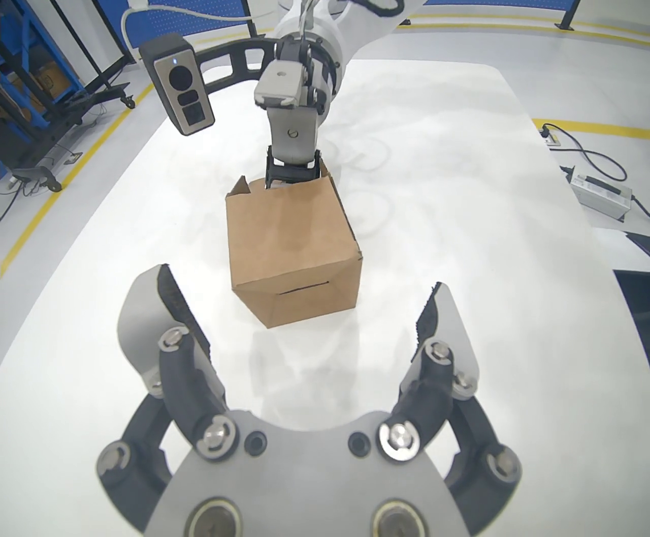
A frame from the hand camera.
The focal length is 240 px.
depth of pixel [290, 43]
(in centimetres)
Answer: 18.4
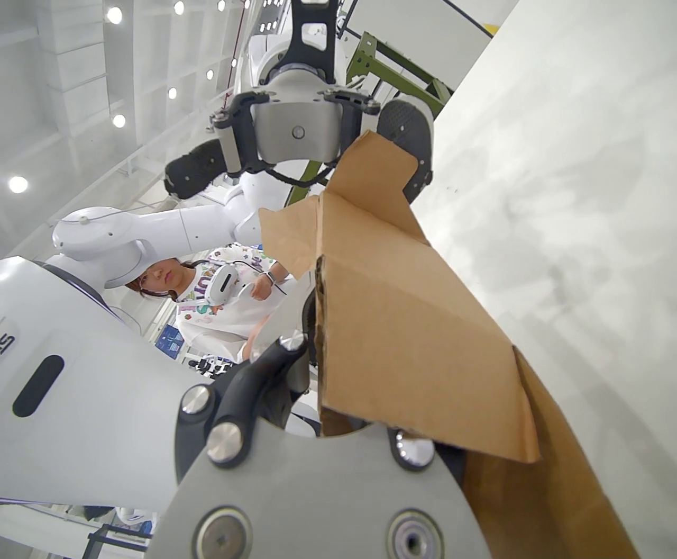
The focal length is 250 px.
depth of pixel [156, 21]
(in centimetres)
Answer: 362.6
